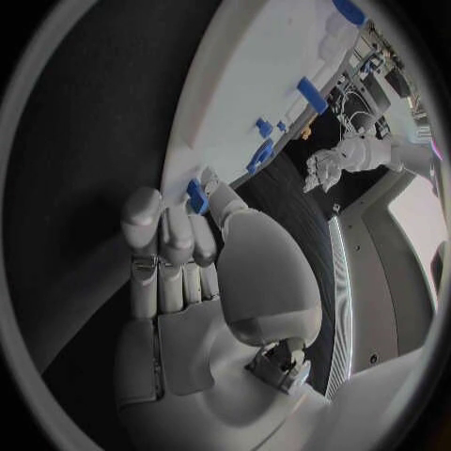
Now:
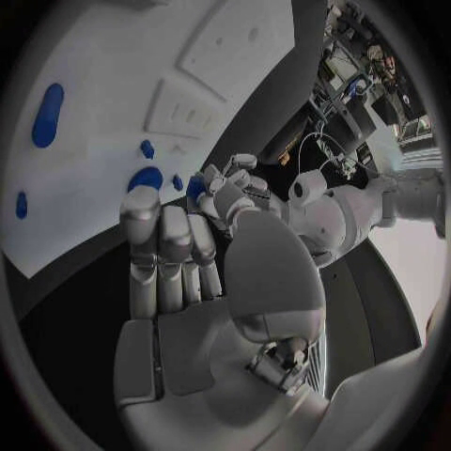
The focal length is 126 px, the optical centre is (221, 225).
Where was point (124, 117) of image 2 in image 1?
[288, 106]
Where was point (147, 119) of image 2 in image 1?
[288, 109]
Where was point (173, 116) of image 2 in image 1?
[295, 110]
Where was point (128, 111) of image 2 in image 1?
[290, 103]
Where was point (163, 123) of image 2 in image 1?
[292, 113]
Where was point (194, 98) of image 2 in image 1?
[303, 101]
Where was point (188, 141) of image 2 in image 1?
[286, 124]
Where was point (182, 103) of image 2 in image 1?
[300, 104]
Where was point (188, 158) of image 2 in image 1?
[279, 135]
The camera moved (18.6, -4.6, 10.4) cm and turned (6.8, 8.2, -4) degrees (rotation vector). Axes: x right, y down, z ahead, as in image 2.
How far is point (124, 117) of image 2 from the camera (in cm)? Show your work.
Same point in image 1: (288, 106)
Lens distortion: too large to triangulate
Depth by eye ≈ 8.1 cm
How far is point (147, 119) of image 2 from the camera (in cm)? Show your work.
Same point in image 1: (288, 109)
Lens distortion: too large to triangulate
Depth by eye ≈ 10.4 cm
